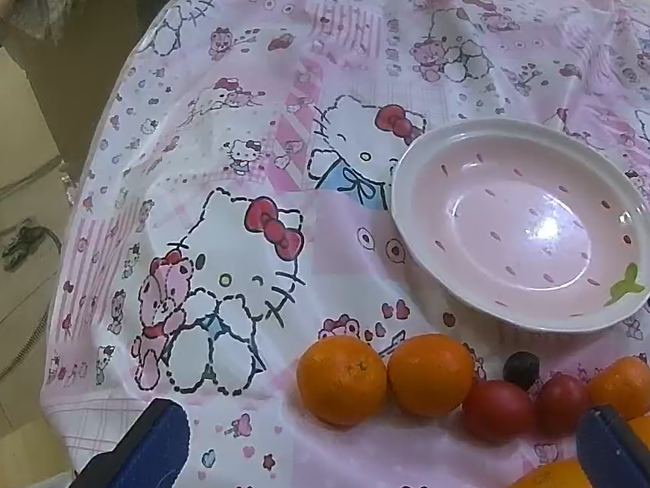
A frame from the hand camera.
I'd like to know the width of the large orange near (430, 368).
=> My estimate is 1.6 in.
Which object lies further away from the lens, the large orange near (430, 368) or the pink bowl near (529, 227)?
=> It would be the pink bowl.
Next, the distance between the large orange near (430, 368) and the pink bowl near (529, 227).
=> I get 6.2 in.
